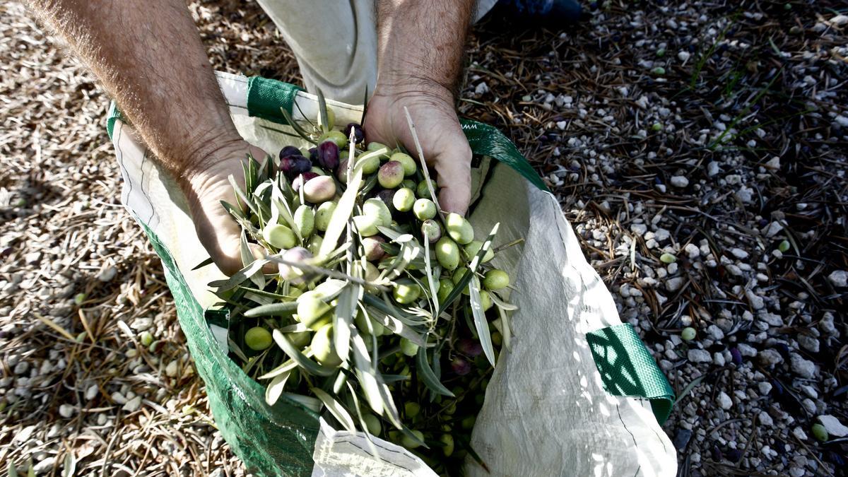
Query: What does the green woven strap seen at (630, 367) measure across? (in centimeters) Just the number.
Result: 4.2
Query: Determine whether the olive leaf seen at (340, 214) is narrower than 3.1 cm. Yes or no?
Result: yes
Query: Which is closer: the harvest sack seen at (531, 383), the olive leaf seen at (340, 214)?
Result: olive leaf
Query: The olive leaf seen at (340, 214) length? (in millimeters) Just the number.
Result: 66
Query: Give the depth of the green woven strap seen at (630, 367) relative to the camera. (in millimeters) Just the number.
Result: 483
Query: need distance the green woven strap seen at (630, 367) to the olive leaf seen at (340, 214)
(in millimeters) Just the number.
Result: 235
